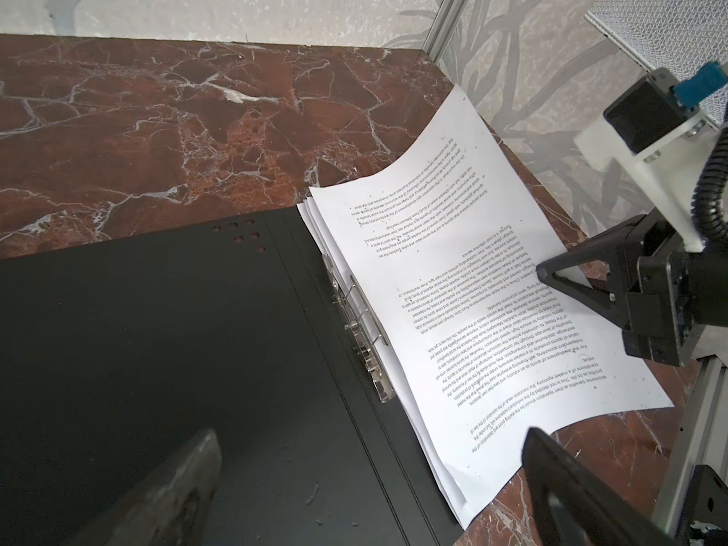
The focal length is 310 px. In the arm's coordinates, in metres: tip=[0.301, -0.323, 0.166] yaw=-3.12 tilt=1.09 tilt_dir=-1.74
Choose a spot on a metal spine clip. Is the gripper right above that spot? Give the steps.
Metal spine clip: pixel (361, 321)
Where the gripper would land: (292, 474)
Error right in the image ~ 0.046 m
Error up in the image ~ 0.111 m
Image right, in the arm's axes = (cos(yaw), sin(yaw)) = (cos(-3.12), sin(-3.12)) = (-1.000, -0.022)
Image up, in the arm's axes = (-sin(yaw), cos(yaw)) = (0.022, -1.000)
Move = error right * image right + error up * image up = 0.046 * (-1.000, -0.022) + 0.111 * (0.022, -1.000) = (-0.044, -0.112) m
Goal = tip + move = (0.301, -0.323) + (-0.044, -0.112) = (0.257, -0.435) m
Length of the move = sqrt((-0.044)**2 + (-0.112)**2) = 0.120 m
Lined up (within 0.02 m)? 0.120 >= 0.02, so no
